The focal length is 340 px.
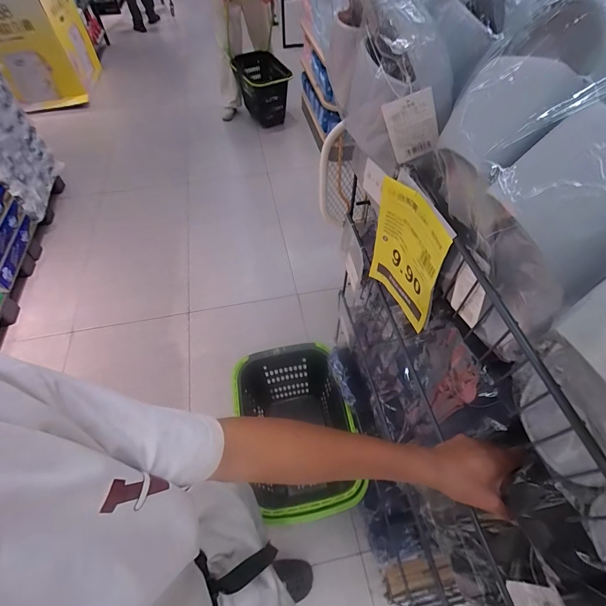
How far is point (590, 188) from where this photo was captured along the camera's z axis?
8.98 inches

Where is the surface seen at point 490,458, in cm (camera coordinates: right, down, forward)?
(23.4, 19.4, 42.1)

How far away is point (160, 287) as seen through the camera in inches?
82.00

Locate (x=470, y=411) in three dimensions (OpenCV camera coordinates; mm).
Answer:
(266, 172, 533)

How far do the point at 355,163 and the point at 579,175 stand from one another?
48.7 centimetres

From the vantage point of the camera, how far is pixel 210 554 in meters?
0.446

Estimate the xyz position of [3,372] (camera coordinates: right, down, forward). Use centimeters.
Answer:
(-20.7, 4.8, 23.3)

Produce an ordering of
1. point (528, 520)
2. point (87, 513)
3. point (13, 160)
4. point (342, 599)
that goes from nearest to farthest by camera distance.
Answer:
point (87, 513) < point (528, 520) < point (342, 599) < point (13, 160)

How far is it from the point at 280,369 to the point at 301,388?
19.4cm

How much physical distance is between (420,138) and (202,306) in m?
1.784

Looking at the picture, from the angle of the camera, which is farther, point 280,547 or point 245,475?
point 280,547

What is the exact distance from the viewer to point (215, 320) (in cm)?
186.7

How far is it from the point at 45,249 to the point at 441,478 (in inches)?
104.32

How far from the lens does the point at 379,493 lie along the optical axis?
1097 millimetres

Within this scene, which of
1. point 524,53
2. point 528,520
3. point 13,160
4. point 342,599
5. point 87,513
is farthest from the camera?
point 13,160

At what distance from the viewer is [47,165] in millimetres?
2260

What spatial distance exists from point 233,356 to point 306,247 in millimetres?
851

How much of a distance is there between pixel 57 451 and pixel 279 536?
4.314 ft

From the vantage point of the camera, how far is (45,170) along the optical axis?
2246 mm

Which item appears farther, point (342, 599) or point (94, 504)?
point (342, 599)

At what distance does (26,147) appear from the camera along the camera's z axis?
2090 mm

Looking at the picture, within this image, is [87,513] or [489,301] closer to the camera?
[87,513]

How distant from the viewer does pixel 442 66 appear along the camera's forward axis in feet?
0.990
